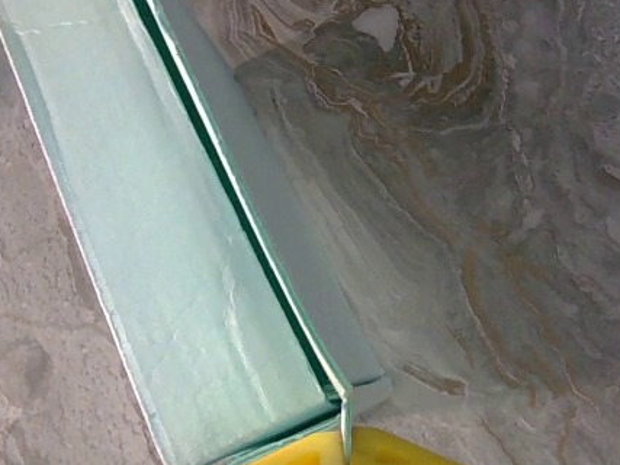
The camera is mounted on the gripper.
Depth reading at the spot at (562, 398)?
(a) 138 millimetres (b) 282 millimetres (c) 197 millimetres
c
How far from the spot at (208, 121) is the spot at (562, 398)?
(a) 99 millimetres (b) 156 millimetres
b
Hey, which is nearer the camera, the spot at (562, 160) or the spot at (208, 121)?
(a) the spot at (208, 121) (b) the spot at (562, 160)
a
